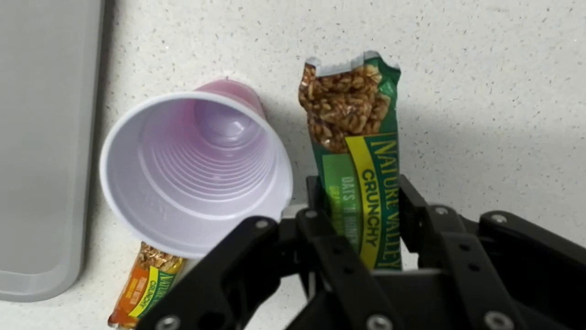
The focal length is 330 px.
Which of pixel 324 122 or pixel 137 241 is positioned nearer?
pixel 324 122

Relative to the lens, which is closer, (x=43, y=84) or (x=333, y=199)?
(x=333, y=199)

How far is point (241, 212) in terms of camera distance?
0.206 m

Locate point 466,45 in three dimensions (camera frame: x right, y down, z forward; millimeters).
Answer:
(134, -91, 263)

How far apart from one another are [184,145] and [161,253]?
11.8 cm

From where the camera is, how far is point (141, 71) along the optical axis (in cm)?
25.3

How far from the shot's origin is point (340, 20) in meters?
0.248

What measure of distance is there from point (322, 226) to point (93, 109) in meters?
0.215

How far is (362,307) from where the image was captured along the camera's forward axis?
73mm

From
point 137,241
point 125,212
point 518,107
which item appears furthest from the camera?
point 137,241

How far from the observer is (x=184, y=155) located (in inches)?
9.06

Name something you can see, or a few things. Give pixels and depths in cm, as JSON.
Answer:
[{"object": "orange bar", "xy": [142, 289], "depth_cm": 30.5}, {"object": "green granola bar", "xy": [350, 115], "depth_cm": 14.0}, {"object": "counter", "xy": [494, 115], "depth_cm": 28.9}]

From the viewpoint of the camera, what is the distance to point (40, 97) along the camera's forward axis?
0.825 ft

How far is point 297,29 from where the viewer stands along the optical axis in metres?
0.249

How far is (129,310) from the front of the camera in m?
0.314

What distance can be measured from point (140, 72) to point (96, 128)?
0.060 meters

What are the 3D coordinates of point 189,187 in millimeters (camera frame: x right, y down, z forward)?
(-69, 17, 218)

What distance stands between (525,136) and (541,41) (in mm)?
81
